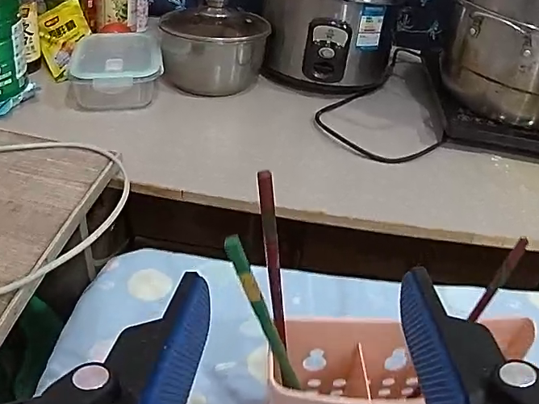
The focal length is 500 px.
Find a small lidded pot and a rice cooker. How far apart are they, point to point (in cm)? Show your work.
Small lidded pot: pixel (213, 43), depth ≈ 75.4 cm
Rice cooker: pixel (334, 15), depth ≈ 77.4 cm
Difference in the image plane ≈ 19.6 cm
Depth difference = 77.4 - 75.4 = 2.0 cm
Straight-line distance = sqrt(difference in the image plane^2 + depth difference^2) = sqrt(19.6^2 + 2.0^2) = 19.7 cm
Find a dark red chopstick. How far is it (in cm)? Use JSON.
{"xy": [273, 265], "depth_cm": 27.8}
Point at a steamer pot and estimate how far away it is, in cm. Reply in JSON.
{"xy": [536, 15], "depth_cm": 65.4}
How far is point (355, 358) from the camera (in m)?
0.319
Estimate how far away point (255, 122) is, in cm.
75.1
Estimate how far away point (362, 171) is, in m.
0.672
